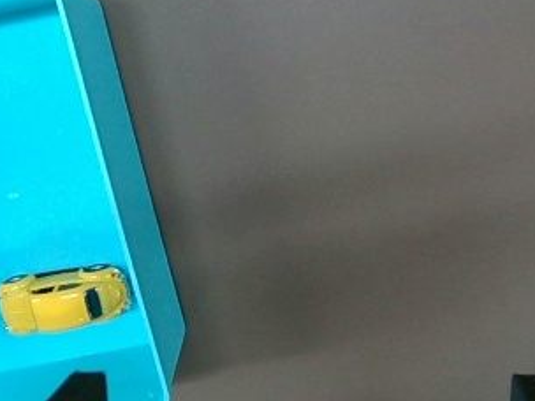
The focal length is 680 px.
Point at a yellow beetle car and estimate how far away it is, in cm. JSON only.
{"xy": [55, 301], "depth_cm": 54.5}
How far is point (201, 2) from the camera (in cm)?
54.1
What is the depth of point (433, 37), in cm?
55.1
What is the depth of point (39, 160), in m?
0.56
